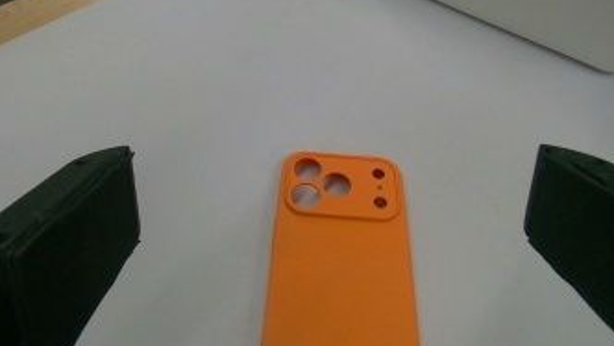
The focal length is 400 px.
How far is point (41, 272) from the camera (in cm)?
5.9
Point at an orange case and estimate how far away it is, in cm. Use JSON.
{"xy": [341, 267], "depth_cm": 20.9}
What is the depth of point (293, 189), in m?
0.24
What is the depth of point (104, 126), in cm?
27.9
